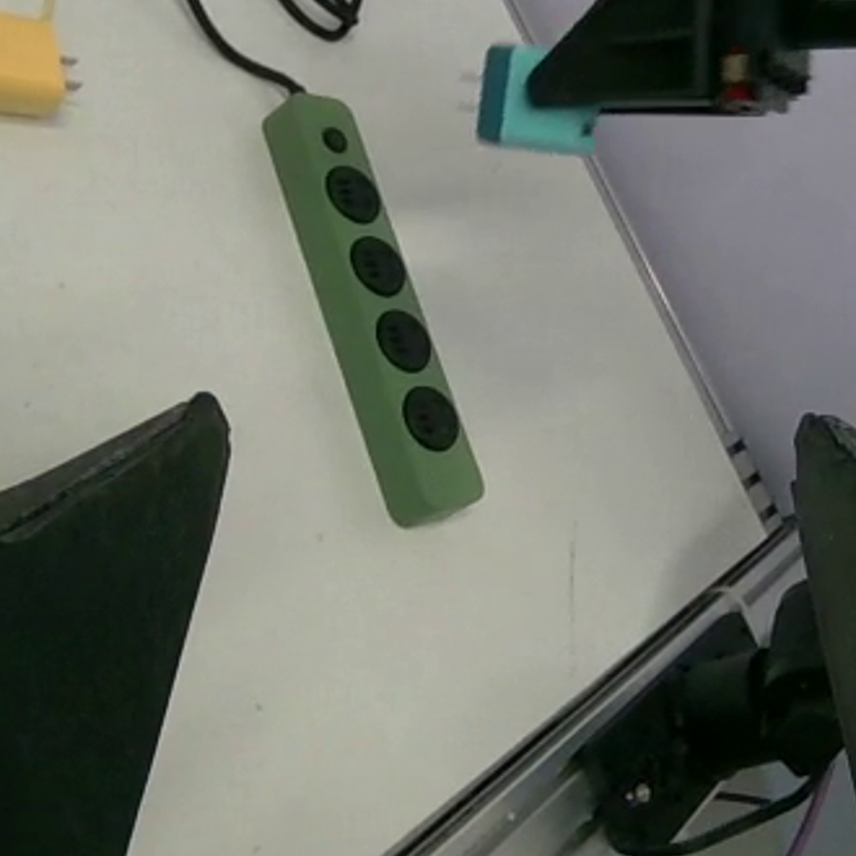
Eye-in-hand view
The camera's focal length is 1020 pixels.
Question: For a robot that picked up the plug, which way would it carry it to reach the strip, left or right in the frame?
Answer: left

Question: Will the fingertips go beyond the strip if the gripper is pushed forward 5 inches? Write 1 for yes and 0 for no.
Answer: 0

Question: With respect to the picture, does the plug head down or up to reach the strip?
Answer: down

